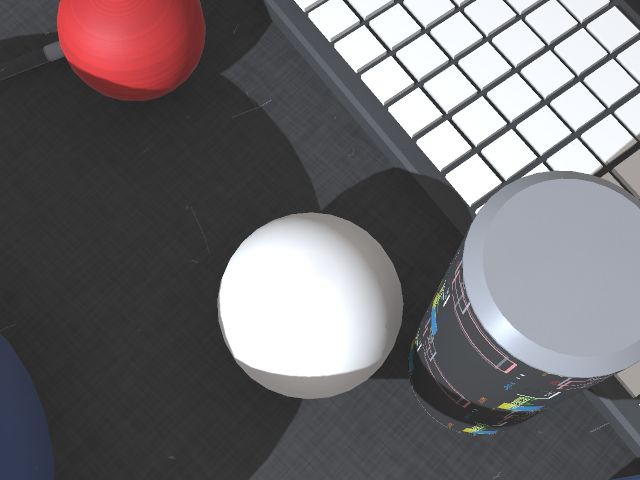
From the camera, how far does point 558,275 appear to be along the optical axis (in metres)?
0.196

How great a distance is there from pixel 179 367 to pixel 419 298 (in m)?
0.100

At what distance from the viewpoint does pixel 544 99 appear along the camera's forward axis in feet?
1.142

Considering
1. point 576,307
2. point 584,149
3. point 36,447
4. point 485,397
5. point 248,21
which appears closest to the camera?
point 576,307

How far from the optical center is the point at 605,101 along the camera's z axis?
346mm

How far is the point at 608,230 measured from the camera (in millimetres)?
200

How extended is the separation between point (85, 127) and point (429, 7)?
159 mm

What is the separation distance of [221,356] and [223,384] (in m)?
0.011

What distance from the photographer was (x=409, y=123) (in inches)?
13.41

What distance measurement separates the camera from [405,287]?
0.335 metres

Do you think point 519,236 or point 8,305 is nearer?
point 519,236

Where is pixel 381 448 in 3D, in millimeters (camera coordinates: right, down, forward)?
(23, 80, 313)

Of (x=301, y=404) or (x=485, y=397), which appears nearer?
(x=485, y=397)

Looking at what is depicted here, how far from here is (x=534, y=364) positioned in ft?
0.633

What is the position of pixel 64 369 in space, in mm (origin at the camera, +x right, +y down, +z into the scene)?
(-100, 51, 322)

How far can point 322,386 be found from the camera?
0.277 m

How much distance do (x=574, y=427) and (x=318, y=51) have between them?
18.7 cm
